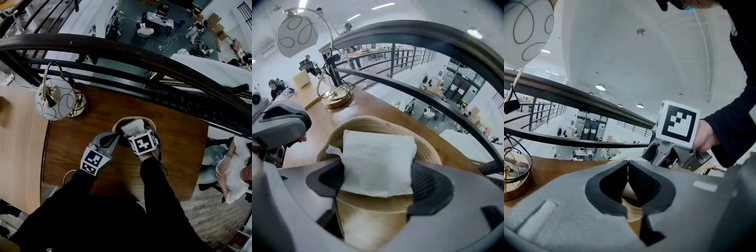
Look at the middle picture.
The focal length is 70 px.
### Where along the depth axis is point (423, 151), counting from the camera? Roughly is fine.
13 centimeters

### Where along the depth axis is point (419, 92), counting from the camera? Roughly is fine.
26 centimeters

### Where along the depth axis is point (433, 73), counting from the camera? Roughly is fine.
456 centimeters

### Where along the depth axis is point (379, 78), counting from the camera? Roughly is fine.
35 centimeters

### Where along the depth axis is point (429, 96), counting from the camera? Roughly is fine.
25 centimeters

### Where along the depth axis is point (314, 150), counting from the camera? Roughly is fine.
21 centimeters

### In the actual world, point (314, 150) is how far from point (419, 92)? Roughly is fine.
46 centimeters

